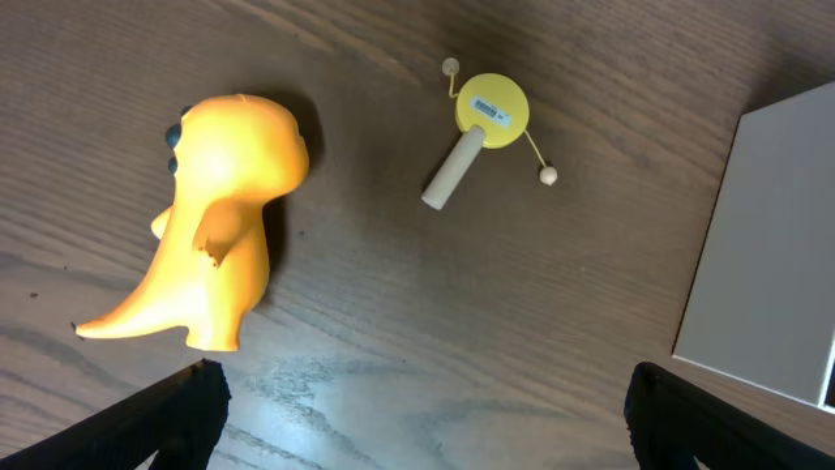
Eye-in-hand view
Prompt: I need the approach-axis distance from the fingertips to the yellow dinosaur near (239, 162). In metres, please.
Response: Roughly 0.140 metres.

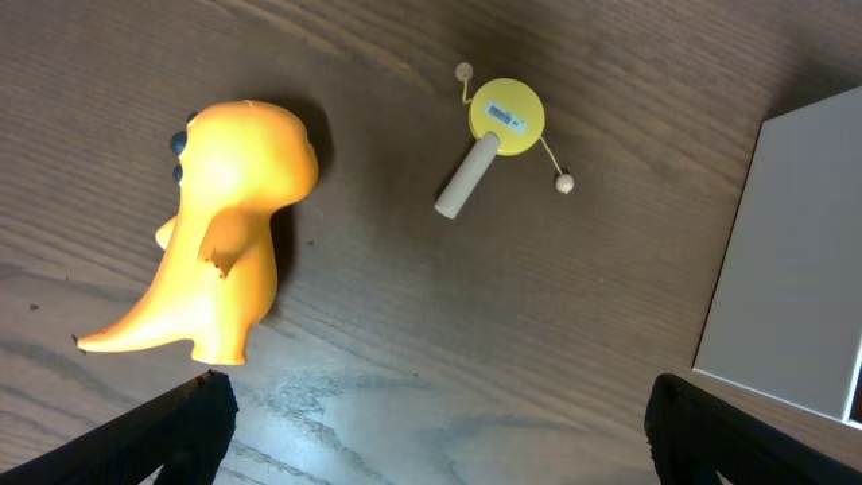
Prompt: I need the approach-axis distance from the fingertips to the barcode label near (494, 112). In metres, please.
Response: Roughly 0.218 metres.

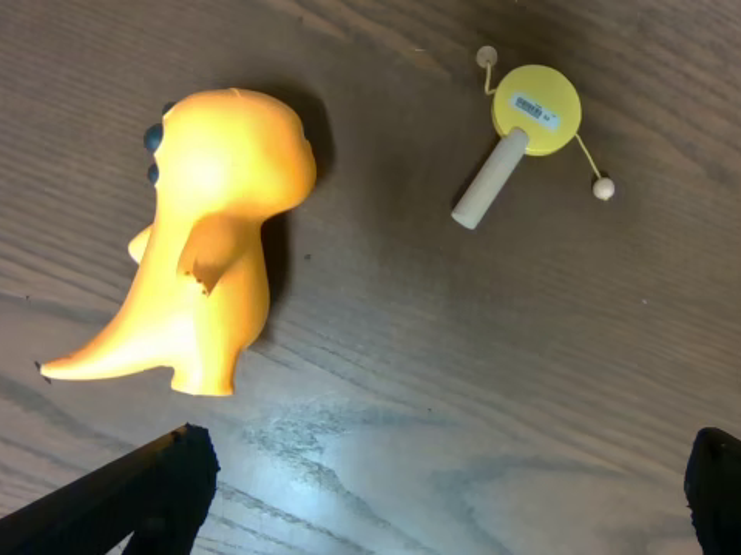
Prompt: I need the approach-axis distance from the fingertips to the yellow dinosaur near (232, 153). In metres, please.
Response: Roughly 0.142 metres.

